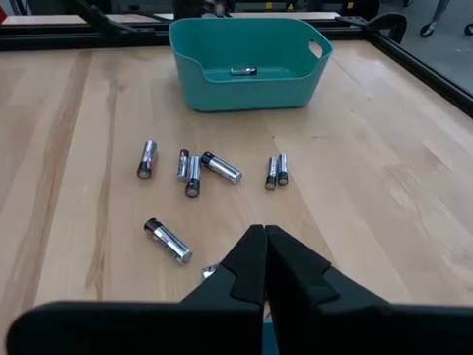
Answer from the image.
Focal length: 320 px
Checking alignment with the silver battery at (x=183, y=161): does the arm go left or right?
Left

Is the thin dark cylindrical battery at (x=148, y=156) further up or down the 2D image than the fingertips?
Up

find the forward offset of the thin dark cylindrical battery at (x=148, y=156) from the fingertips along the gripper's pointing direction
0.230 m

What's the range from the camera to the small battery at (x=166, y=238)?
0.264 m

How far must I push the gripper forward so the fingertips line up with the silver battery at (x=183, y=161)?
0.228 m

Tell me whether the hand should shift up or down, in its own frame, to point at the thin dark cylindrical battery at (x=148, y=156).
Down

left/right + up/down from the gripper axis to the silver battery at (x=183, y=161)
0.066 m left, 0.045 m down

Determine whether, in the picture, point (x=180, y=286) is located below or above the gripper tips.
Below

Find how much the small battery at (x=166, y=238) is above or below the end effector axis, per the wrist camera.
0.082 m down

